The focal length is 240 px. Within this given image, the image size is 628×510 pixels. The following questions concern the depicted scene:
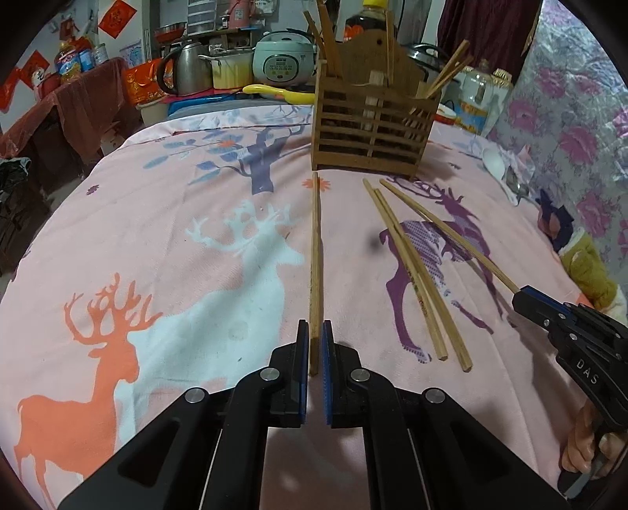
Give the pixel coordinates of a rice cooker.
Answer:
[283,59]

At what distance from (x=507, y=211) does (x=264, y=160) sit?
36.7cm

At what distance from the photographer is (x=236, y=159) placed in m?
0.27

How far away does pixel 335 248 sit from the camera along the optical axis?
192 millimetres

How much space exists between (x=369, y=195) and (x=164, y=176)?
0.25 metres

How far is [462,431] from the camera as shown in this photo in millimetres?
47

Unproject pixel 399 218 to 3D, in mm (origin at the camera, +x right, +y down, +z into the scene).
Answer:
(85, -50, 231)

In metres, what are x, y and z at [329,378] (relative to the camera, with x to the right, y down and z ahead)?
(0.005, 0.040, 0.081)

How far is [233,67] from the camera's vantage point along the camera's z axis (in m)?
0.58

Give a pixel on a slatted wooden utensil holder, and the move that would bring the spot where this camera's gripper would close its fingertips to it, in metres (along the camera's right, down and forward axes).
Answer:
(373, 126), offset (0.068, -0.199, 0.110)

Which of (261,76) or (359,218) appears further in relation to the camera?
(261,76)

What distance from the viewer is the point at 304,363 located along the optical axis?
0.285ft

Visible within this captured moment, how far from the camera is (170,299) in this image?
0.14 meters

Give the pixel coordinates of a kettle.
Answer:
(188, 71)

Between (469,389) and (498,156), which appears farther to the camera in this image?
(498,156)

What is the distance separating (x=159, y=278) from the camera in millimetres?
154

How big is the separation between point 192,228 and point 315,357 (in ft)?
0.49

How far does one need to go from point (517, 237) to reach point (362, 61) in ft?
1.00

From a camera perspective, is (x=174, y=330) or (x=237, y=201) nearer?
(x=174, y=330)

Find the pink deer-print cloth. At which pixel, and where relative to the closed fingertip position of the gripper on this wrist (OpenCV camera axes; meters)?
(177,220), offset (-0.127, -0.078, 0.064)

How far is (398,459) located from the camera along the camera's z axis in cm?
4.2
